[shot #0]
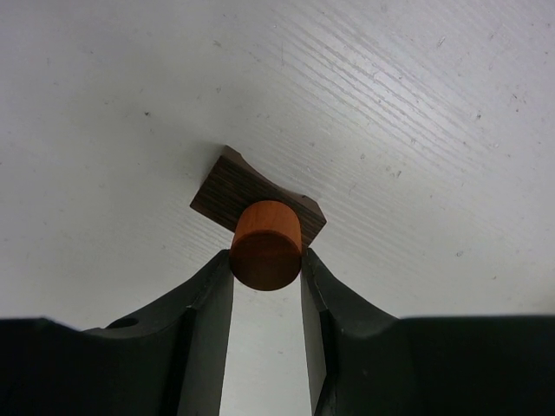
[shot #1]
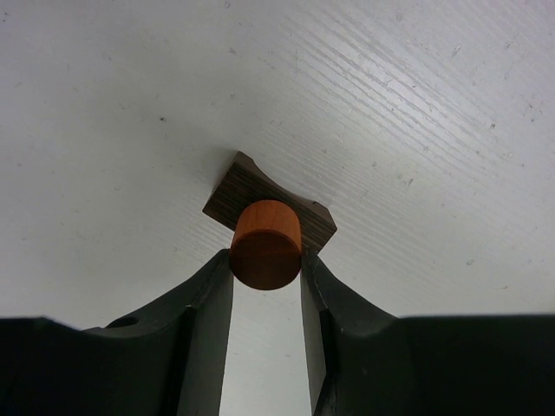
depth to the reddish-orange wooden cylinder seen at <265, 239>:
0.132 m
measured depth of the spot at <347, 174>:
0.186 m
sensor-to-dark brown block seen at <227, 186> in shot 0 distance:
0.155 m
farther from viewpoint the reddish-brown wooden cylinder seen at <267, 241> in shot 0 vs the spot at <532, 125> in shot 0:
the spot at <532, 125> in shot 0
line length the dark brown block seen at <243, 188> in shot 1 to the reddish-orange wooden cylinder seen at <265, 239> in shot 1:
0.034 m
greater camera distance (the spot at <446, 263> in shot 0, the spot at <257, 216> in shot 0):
the spot at <446, 263> in shot 0
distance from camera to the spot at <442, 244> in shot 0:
0.206 m
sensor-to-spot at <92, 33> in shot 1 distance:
0.158 m
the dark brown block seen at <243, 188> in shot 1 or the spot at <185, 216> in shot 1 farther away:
the spot at <185, 216> in shot 1
